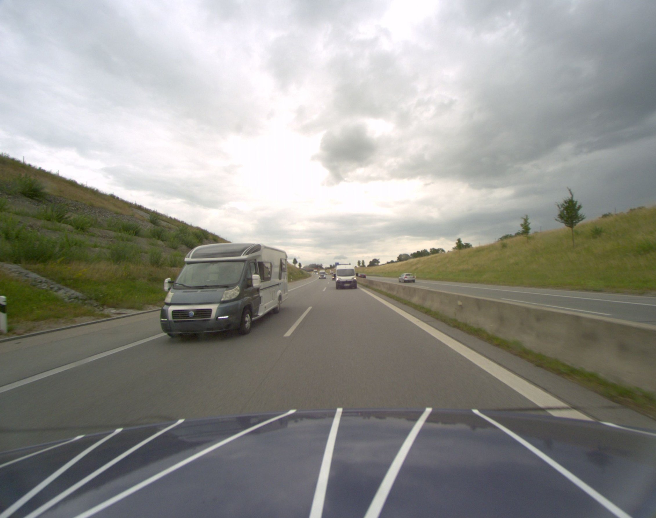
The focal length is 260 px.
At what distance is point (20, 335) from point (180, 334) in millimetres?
5848

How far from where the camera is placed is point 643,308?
10051mm

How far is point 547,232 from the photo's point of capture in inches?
1532

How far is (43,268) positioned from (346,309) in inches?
588

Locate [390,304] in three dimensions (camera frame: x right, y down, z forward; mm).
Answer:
(3187, 2333, 12961)

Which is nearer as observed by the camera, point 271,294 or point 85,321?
point 271,294

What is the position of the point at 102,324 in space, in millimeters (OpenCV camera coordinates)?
(-8516, 2532, 10347)

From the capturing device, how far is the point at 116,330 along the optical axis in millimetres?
9304

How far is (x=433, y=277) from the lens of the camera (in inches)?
1929

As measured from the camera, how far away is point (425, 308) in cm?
1006

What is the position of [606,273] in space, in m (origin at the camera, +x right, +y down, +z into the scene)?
(21.58, 1.12, 19.25)

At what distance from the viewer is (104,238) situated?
1030 inches

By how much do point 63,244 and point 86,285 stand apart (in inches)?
187

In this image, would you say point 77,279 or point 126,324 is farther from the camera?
point 77,279

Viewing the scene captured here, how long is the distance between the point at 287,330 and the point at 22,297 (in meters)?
10.6

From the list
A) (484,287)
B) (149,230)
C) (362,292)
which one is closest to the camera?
(362,292)

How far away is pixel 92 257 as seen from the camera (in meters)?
17.9

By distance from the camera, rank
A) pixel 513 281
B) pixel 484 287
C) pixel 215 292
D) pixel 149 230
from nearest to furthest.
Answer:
1. pixel 215 292
2. pixel 484 287
3. pixel 513 281
4. pixel 149 230

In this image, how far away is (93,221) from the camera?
3055cm

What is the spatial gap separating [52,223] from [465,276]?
4552 cm

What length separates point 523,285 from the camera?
24.5m

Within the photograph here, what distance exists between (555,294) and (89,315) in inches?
998

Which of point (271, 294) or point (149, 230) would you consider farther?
point (149, 230)
